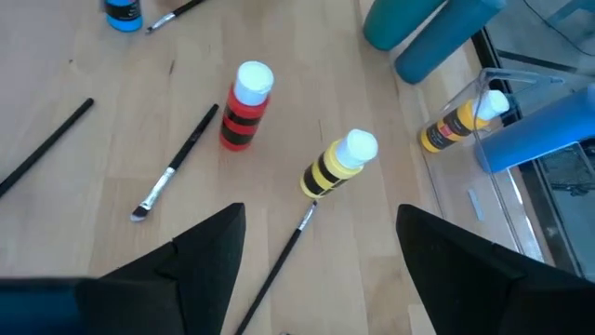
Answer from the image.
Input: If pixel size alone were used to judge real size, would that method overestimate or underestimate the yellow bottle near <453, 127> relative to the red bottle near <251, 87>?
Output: underestimate
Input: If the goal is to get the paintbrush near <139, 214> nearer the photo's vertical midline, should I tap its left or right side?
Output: left
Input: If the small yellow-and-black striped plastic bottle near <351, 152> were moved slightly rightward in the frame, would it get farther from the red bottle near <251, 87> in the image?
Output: yes
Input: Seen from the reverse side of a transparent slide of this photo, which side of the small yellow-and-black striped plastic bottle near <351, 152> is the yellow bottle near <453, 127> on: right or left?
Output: left
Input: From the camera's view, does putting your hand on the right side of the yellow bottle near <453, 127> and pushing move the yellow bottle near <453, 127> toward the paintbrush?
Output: yes
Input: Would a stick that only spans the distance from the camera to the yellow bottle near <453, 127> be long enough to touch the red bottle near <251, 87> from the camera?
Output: yes
